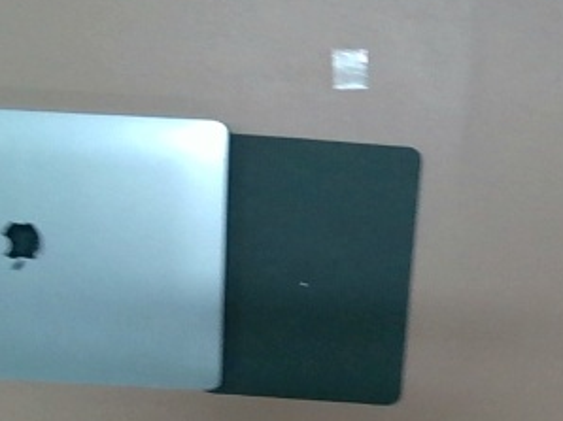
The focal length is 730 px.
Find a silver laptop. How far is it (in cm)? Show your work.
Position in the image: (10, 244)
Endpoints: (14, 378), (27, 112)
Span in the image = sqrt((27 - 14)^2 + (378 - 112)^2) = 266 px
Real span: about 20.9 cm
Depth = focal length * real span / span in the image = 730 * 20.9 / 266 = 57.4 cm
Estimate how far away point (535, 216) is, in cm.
57.3
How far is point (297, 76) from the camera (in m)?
0.557
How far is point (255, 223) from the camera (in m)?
0.569
